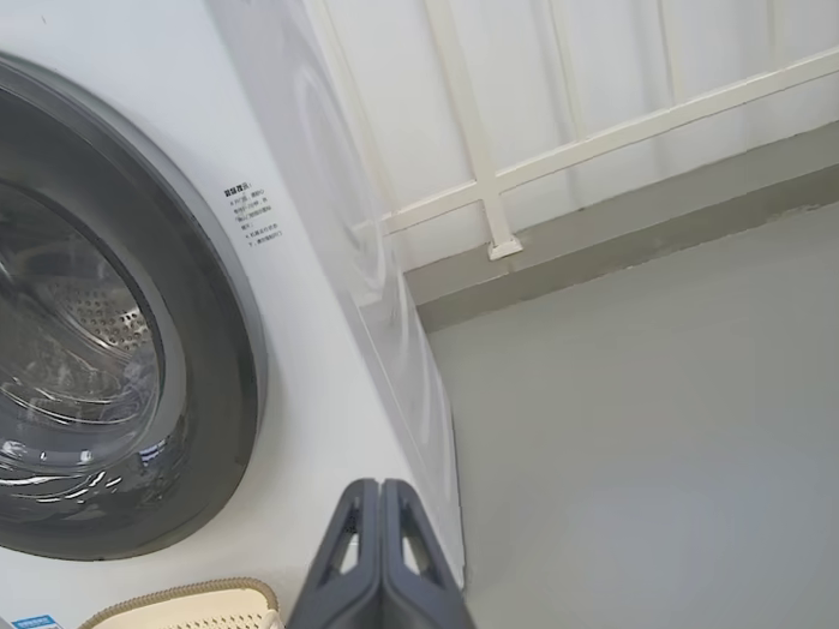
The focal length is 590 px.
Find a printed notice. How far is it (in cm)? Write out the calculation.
Location: (247, 198)
Edge pixels: (240, 182), (267, 241)
Apparent span = sqrt((267 - 240)**2 + (241 - 182)**2) = 65 px
Real span ~ 4.3 cm
Distance = focal length * real span / apparent span = 590 * 4.3 / 65 = 39.0 cm
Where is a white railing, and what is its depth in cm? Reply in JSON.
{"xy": [760, 84], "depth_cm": 98.2}
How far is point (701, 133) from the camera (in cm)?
106.1
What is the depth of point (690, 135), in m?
1.07
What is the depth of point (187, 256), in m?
0.40
